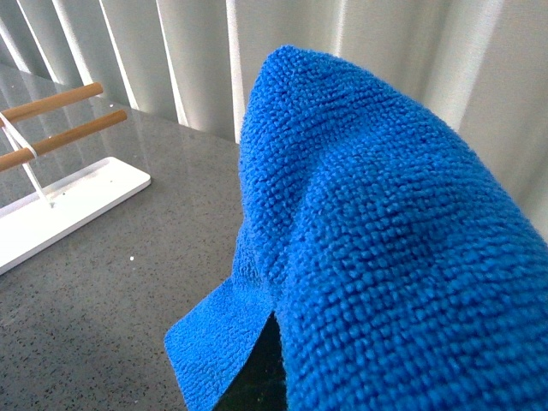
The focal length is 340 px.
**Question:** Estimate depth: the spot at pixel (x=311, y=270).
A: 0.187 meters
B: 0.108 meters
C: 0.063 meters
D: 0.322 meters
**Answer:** C

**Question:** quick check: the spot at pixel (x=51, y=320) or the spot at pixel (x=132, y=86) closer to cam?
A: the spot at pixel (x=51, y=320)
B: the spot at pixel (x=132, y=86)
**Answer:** A

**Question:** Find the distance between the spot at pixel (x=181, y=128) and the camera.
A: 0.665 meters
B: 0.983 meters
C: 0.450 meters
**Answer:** A

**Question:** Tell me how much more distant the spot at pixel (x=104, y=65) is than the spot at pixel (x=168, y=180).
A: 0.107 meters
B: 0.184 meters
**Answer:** B

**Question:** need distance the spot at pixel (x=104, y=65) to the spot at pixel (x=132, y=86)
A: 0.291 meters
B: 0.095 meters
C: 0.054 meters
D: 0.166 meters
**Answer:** B

